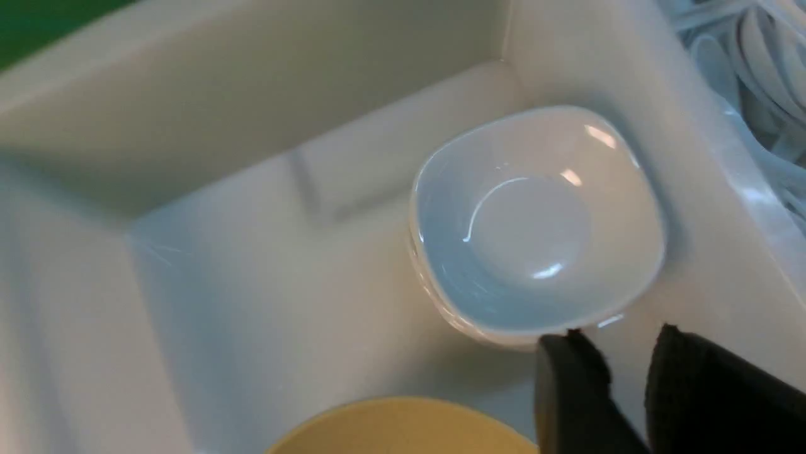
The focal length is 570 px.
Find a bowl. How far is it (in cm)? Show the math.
Position in the image: (536, 224)
Edges: (417, 273), (646, 181)
Size in the image = √((646 - 417)² + (273 - 181)²) = 247 px
Real size ≈ 13.6 cm
Depth = focal length · real size / size in the image = 570 · 13.6 / 247 = 31.4 cm
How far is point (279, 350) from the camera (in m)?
0.435
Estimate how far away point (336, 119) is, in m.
0.459
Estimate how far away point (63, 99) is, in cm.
34.8
